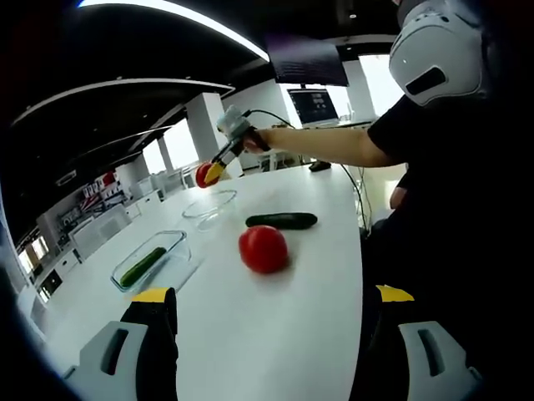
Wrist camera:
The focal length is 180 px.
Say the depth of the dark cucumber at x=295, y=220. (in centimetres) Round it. 34
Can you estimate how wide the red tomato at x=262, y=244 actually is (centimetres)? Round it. 7
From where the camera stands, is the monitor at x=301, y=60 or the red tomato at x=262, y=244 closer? red tomato
